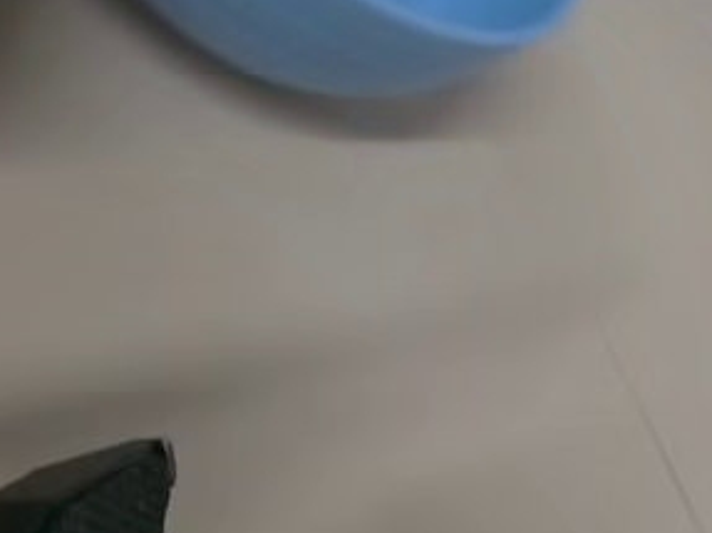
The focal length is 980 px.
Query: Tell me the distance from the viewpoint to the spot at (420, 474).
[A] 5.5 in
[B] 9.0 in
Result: [B]
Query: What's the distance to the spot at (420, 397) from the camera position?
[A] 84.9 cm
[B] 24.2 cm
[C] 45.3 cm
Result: [B]
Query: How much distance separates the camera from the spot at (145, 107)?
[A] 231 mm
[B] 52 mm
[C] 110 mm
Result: [A]
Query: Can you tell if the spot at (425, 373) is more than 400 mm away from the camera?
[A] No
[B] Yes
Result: [A]
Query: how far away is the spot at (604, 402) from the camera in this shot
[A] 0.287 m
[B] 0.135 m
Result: [A]
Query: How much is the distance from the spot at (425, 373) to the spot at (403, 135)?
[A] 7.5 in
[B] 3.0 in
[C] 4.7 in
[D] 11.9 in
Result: [B]
